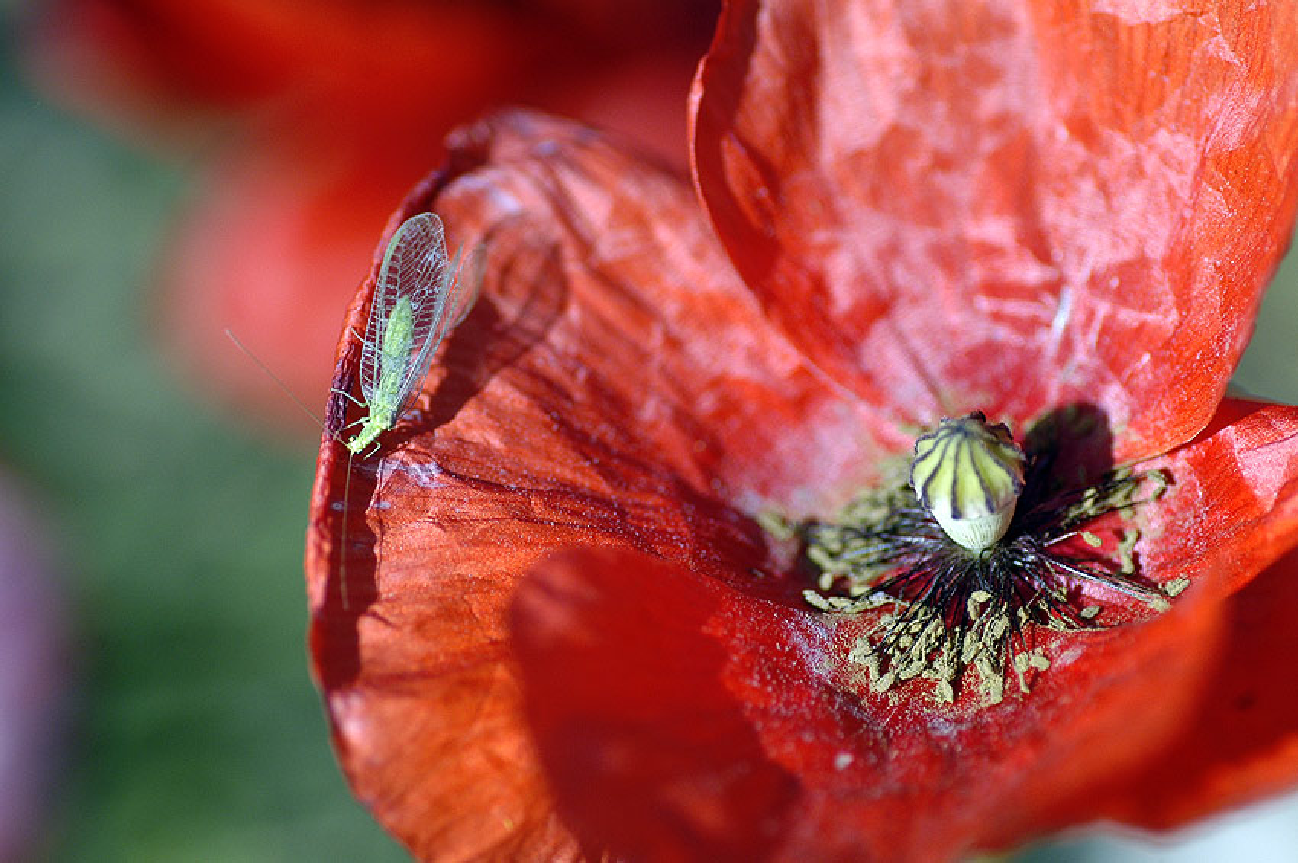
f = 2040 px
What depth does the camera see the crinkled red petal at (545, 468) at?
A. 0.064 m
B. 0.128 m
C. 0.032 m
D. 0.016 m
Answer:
B
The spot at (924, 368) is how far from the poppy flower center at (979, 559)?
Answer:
0.015 m
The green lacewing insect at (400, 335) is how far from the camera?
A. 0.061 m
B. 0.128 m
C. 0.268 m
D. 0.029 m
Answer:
B
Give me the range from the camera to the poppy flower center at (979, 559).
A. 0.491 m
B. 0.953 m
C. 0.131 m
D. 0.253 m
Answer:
C
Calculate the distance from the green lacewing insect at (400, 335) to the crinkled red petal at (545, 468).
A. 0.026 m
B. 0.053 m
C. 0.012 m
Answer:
C
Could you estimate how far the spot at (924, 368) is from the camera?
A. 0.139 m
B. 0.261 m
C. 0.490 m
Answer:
A
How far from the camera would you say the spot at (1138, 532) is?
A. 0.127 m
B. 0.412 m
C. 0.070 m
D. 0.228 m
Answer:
A
